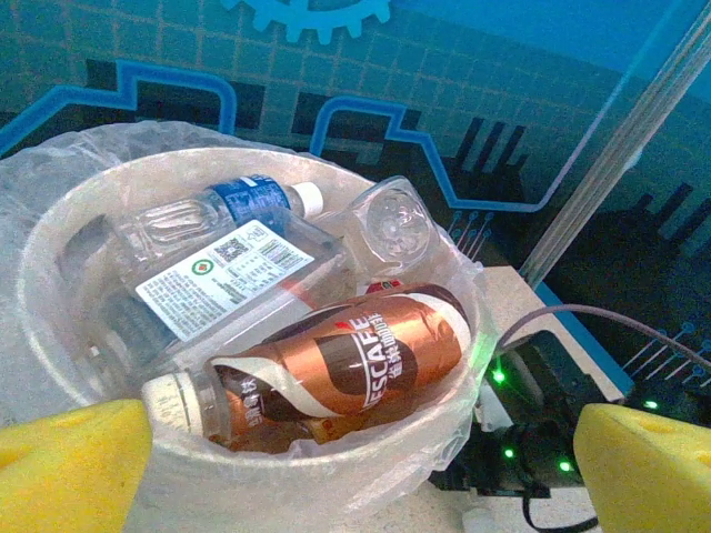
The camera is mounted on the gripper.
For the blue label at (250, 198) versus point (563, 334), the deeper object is point (563, 334).
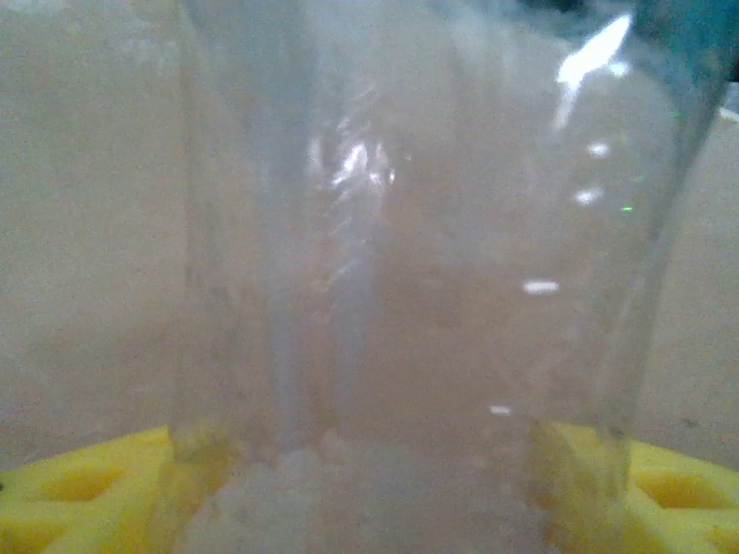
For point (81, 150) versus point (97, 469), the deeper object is point (81, 150).
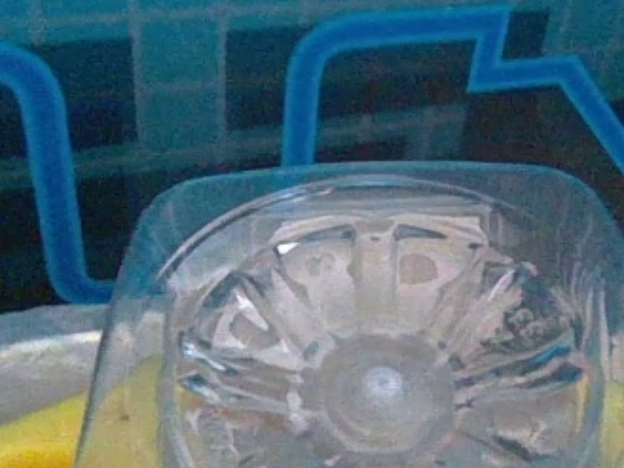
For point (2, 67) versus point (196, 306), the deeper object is point (2, 67).
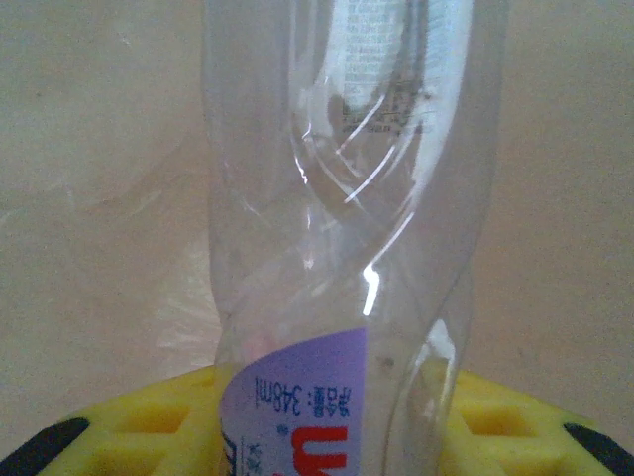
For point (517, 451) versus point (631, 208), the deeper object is point (631, 208).
